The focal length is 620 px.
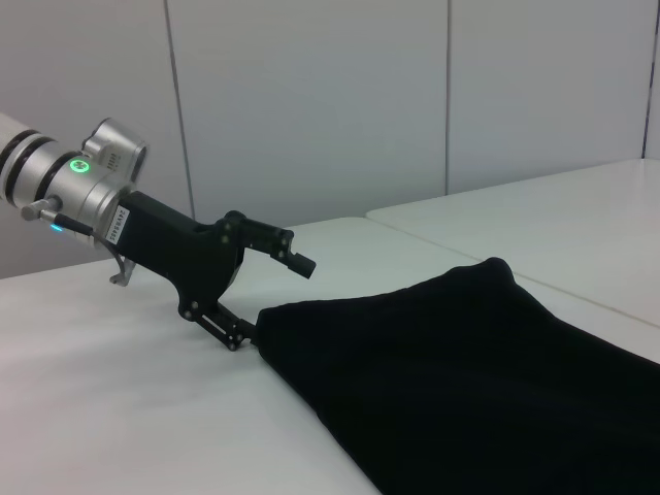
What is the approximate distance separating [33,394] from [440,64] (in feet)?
2.357

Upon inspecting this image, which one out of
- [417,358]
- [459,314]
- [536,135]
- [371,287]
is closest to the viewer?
[417,358]

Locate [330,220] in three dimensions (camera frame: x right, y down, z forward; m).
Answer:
(-0.008, -0.040, 0.851)

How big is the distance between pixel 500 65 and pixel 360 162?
267 millimetres

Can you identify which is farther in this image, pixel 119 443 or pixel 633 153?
pixel 633 153

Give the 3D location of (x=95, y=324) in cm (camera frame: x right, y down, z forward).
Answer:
(-21.2, 6.6, 55.4)

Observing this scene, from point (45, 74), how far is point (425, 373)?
60.8cm

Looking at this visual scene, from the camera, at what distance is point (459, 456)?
0.342 metres

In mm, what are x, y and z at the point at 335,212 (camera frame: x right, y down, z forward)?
(-1, -56, 942)

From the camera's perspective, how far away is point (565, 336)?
474 mm

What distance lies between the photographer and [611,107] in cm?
106.0

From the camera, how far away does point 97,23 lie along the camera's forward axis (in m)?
0.768

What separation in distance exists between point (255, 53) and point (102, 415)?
1.858ft

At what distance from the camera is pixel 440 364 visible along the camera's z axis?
17.34 inches

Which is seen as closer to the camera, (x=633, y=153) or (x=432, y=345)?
(x=432, y=345)

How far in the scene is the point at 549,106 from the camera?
1.018m

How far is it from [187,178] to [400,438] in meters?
0.588

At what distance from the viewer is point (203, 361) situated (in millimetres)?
476

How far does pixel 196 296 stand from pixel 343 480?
0.627 ft

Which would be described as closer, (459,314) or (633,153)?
(459,314)

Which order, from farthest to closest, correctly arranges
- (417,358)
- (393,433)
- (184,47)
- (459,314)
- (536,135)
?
(536,135)
(184,47)
(459,314)
(417,358)
(393,433)

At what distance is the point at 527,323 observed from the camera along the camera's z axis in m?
0.499

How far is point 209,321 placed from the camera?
481 mm
